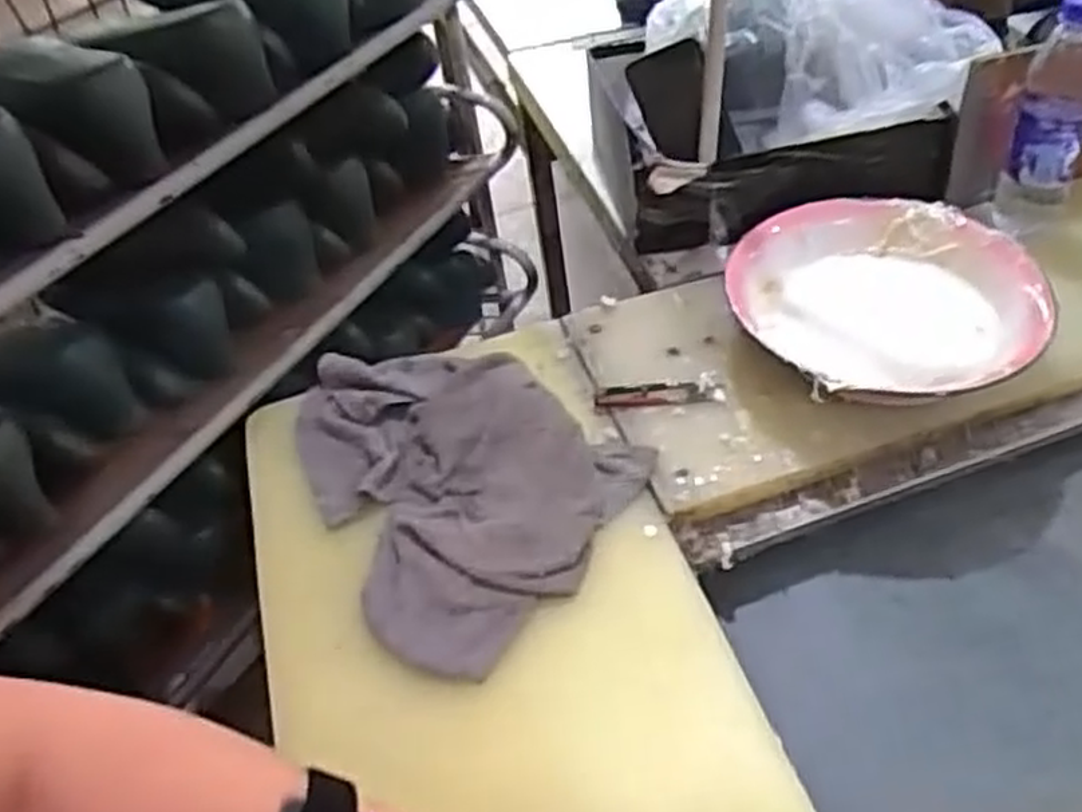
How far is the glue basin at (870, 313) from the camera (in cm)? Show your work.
Opposite edges: (727, 302), (1056, 302)
Physical size ≈ 27.3 cm
Size in the image = 1056 - 727 = 329 px
Focal length ≈ 960 px
Distance from the camera = focal length × physical size / size in the image = 960 × 27.3 / 329 = 79.7 cm
